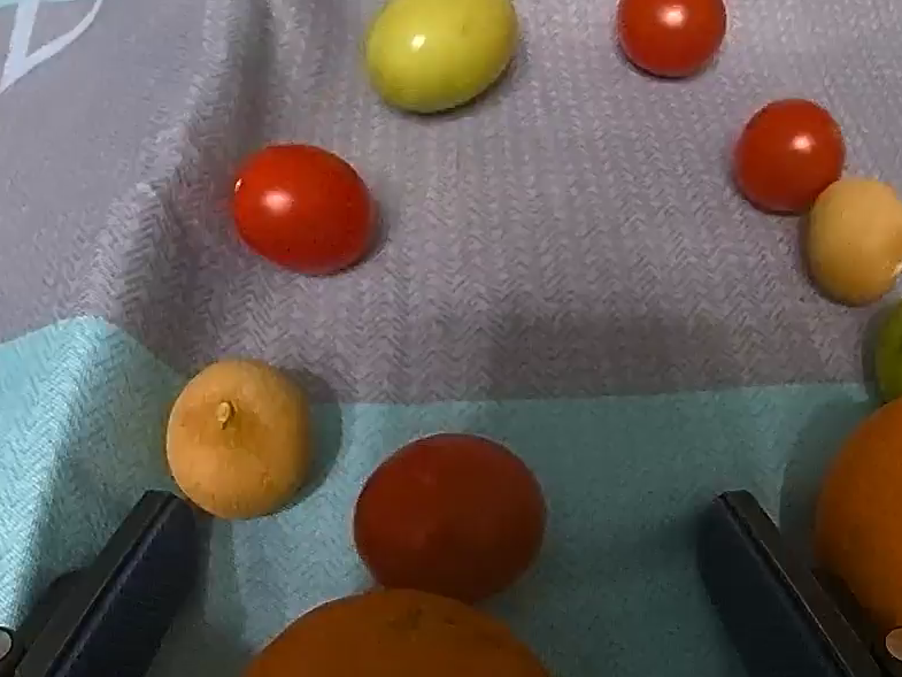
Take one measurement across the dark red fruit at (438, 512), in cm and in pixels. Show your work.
Physical size: about 2.8 cm
Opposite edges: (359, 496), (543, 534)
Size in the image = sqrt((543 - 359)^2 + (534 - 496)^2) = 188 px
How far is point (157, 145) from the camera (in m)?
0.131
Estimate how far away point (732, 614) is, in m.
0.093
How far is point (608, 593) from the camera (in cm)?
10.7
